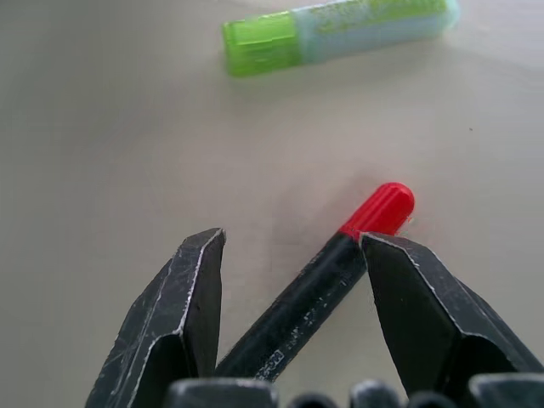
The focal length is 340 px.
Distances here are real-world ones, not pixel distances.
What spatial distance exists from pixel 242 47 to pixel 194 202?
0.076 m

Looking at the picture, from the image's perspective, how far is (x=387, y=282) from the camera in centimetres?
8.2

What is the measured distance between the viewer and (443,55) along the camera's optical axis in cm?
17.0

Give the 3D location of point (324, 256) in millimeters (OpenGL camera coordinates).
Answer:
(22, -20, -131)

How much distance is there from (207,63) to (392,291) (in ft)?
0.464

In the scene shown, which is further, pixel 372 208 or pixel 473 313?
pixel 372 208

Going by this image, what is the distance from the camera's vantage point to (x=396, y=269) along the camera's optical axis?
77 millimetres

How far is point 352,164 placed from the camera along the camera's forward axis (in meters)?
0.152

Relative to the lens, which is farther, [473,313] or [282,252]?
[282,252]

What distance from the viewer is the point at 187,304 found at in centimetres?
6.1

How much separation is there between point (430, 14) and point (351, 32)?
0.140ft

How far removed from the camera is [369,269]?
9.4cm

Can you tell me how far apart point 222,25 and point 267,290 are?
0.137m

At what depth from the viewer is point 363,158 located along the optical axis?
6.03 inches

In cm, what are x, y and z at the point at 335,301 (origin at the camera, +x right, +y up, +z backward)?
(2.6, -3.7, -12.6)

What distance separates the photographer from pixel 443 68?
16.8 cm

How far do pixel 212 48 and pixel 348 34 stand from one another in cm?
6.8

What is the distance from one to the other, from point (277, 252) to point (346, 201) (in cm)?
3.8

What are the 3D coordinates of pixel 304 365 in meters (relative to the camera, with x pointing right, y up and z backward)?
(0.014, -0.062, -0.128)

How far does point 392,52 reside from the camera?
171 millimetres
